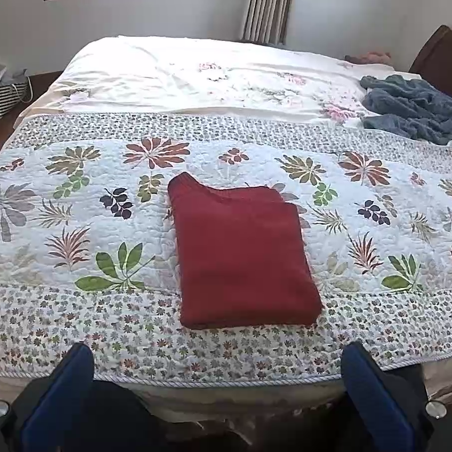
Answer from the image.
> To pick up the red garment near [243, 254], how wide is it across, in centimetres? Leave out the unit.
22.6
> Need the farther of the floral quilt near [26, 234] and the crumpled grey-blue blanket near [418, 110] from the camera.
crumpled grey-blue blanket
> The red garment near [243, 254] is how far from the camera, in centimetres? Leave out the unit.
50.9
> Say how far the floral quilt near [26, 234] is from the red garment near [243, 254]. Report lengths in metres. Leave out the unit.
0.417
